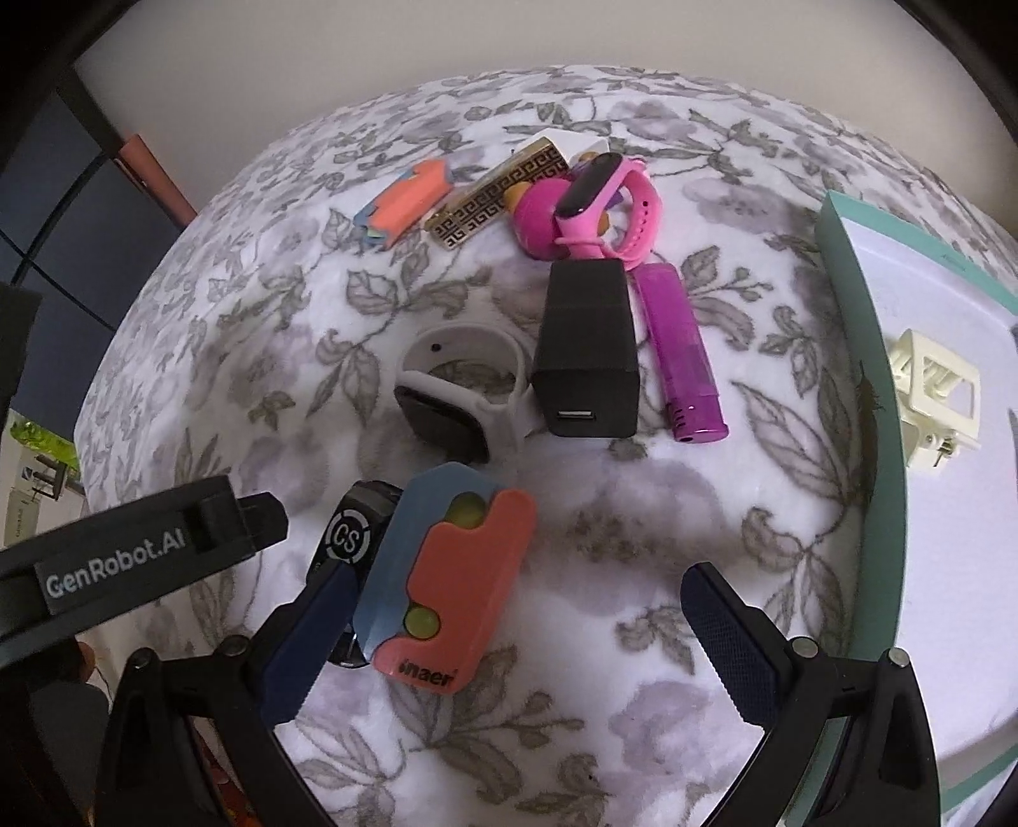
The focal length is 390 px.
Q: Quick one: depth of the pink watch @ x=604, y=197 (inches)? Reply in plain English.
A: The estimated depth of the pink watch @ x=604, y=197 from the camera is 4.9 inches.
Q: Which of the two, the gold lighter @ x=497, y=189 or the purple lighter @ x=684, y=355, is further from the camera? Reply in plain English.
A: Out of the gold lighter @ x=497, y=189 and the purple lighter @ x=684, y=355, the one further from the camera is the gold lighter.
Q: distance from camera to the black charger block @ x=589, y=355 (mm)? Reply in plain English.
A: From where the picture was taken, the black charger block @ x=589, y=355 is about 103 millimeters away.
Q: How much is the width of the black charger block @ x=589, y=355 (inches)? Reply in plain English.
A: A grasp on the black charger block @ x=589, y=355 requires a jaw opening of about 1.1 inches.
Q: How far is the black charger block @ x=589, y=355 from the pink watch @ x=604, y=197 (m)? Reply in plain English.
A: The distance separating the black charger block @ x=589, y=355 and the pink watch @ x=604, y=197 is roughly 0.075 meters.
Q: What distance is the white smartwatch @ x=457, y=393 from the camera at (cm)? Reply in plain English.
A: Seen from the camera, the white smartwatch @ x=457, y=393 lies at a depth of 11.9 centimeters.
